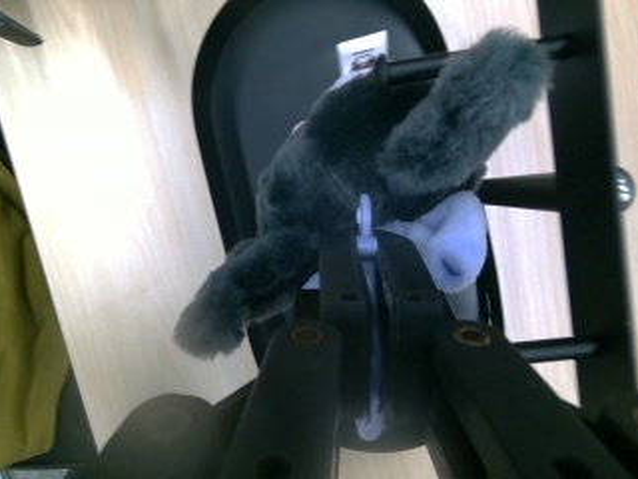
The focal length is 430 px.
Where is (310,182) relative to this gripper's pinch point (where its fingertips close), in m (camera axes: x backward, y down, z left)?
(-0.008, -0.024, 0.013)

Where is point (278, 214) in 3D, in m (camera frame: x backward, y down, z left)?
(-0.130, -0.007, 0.012)

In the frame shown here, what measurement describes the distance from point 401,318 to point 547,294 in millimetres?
244

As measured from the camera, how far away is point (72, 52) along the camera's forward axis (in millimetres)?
289

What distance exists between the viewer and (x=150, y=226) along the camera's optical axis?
301 millimetres

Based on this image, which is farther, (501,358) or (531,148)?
(531,148)

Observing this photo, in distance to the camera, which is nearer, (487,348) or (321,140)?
(487,348)

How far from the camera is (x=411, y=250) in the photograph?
0.309 feet

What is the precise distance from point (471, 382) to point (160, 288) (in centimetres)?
28.1

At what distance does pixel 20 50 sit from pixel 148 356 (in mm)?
228

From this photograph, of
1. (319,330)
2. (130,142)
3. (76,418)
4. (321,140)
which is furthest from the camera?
(76,418)

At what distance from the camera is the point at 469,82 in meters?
0.087

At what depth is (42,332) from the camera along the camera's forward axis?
1.252 ft

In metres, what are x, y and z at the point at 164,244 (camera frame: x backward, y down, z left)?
(-0.302, 0.003, 0.107)

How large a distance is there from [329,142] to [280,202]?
0.025m

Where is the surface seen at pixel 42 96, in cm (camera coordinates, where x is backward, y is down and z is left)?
(-29.6, -9.8, 18.9)

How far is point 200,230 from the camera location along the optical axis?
29.7 cm

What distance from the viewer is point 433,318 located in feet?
0.248

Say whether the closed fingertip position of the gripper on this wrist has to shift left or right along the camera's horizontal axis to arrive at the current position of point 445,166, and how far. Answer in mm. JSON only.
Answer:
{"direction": "right", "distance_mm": 18}

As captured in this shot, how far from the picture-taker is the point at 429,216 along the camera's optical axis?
0.387 feet

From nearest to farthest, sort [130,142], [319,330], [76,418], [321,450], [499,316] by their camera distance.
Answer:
[321,450] < [319,330] < [499,316] < [130,142] < [76,418]

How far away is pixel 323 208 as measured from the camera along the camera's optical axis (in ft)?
0.401

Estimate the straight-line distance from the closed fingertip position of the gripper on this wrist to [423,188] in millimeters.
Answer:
27

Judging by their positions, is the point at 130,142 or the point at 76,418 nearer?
the point at 130,142

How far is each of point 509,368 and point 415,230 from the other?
0.193ft

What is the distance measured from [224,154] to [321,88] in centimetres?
7.6

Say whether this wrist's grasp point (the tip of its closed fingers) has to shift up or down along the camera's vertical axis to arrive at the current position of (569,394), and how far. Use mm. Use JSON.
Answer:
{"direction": "down", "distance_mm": 94}
